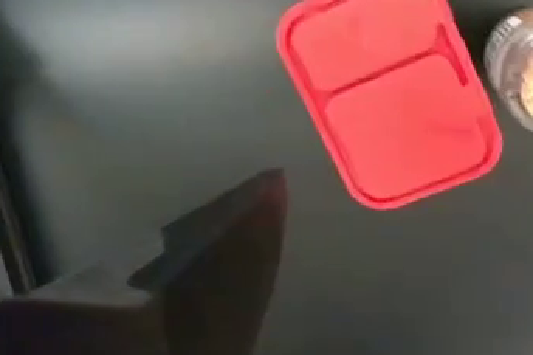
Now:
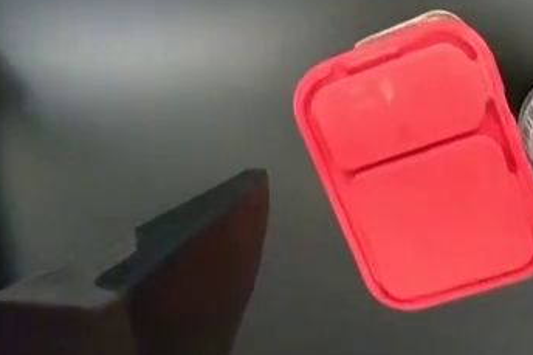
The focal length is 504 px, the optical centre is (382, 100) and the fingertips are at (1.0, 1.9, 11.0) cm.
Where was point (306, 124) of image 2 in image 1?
[288, 57]
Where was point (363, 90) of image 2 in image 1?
[333, 23]
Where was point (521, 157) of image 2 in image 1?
[471, 72]
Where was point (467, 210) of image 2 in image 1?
[428, 119]
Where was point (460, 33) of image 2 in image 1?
out of view
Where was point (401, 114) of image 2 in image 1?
[367, 40]
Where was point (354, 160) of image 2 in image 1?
[330, 83]
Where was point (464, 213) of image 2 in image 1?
[425, 122]
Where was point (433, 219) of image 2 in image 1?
[400, 129]
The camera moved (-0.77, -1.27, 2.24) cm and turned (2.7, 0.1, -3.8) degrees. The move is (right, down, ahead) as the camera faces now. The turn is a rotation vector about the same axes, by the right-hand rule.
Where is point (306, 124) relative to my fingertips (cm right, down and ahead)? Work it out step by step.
Match in image 1: (288, 57)
Lens distortion: small
Corrected for the turn = (288, 57) rotated by (-2.7, -0.1, 3.8) degrees = (290, 75)
Shift in y = 75 − 124 = -49 px
Pixels from centre = 75 − 100 = -25 px
Depth = (focal length × move down − pixels from centre × move ahead) ÷ shift = (504 × (-1.27) − (-25) × 2.24) ÷ (-49) = (-640.08 − (-56)) ÷ (-49) = -584.08 ÷ (-49) = 11.9 cm
Right of the camera = (x − centre x) × depth ÷ focal length = (306 − 382) × 11.9 ÷ 504 = -1.8 cm
Down from the camera = (y − centre y) × depth ÷ focal length = (124 − 100) × 11.9 ÷ 504 = 0.6 cm
From the fingertips = (right, down, depth) − fingertips = (-1.8, 0.6, 11.9) − (1.0, 1.9, 11.0) = (-2.8, -1.3, 0.9) cm
Between the fingers? maybe
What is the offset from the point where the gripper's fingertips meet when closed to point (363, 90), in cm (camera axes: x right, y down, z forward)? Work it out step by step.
Match in image 1: (333, 23)
Lens distortion: small
Corrected for the turn = (333, 23) rotated by (-2.7, -0.1, 3.8) degrees = (337, 44)
Shift in y = 44 − 90 = -46 px
Pixels from centre = 44 − 100 = -56 px
Depth = (focal length × move down − pixels from centre × move ahead) ÷ shift = (504 × (-1.27) − (-56) × 2.24) ÷ (-46) = (-640.08 − (-125.44)) ÷ (-46) = -514.64 ÷ (-46) = 11.2 cm
Right of the camera = (x − centre x) × depth ÷ focal length = (363 − 382) × 11.2 ÷ 504 = -0.4 cm
Down from the camera = (y − centre y) × depth ÷ focal length = (90 − 100) × 11.2 ÷ 504 = -0.2 cm
From the fingertips = (right, down, depth) − fingertips = (-0.4, -0.2, 11.2) − (1.0, 1.9, 11.0) = (-1.4, -2.1, 0.2) cm
Between the fingers? no
